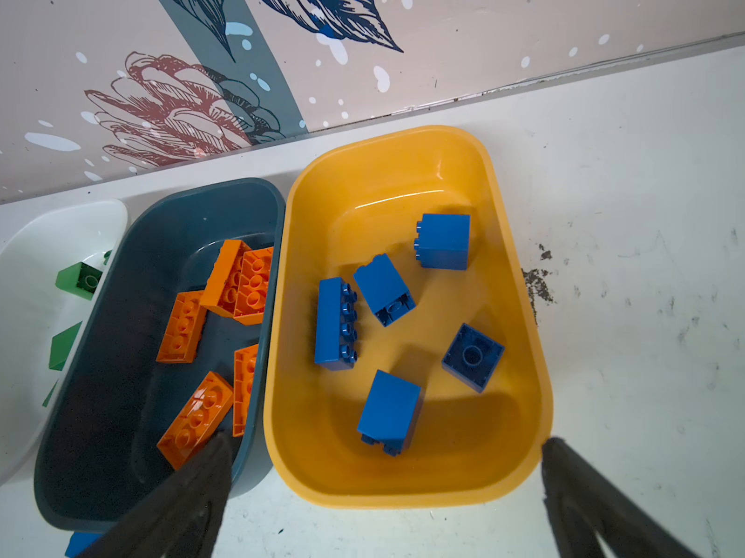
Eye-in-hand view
Let's figure out how wide the yellow tub is.
A: 7.7 cm B: 16.4 cm
-> B
Estimate the distance from the camera to the blue lego located at column 383, row 287.
A: 24.0 cm B: 41.0 cm C: 70.0 cm D: 119.5 cm
-> A
Give the true size of the yellow tub along its longest axis.
A: 53.0 cm B: 24.4 cm
-> B
